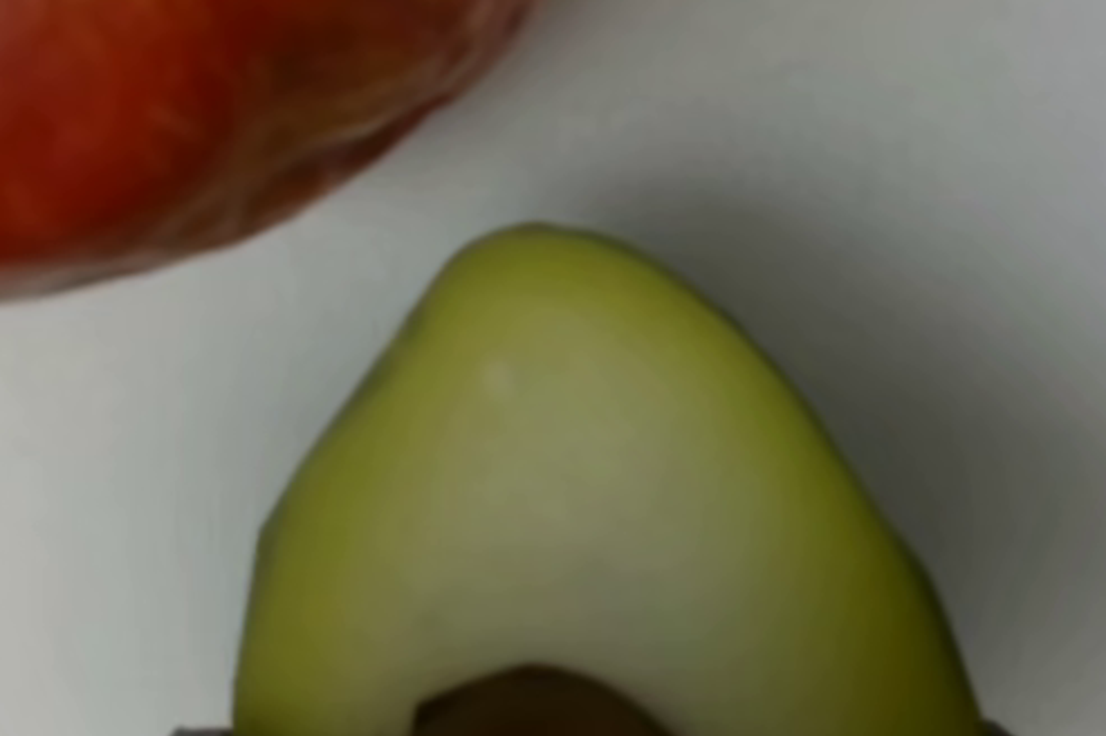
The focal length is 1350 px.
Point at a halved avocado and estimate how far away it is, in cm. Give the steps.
Position in the image: (570, 481)
Endpoints: (252, 605), (934, 605)
Span in the image = 934 − 252 = 682 px
True span ≈ 5.1 cm
Distance = focal length × true span ÷ span in the image = 1350 × 5.1 ÷ 682 = 10.1 cm
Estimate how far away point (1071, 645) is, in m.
0.135
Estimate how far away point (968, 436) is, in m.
0.131
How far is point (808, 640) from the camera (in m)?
0.093
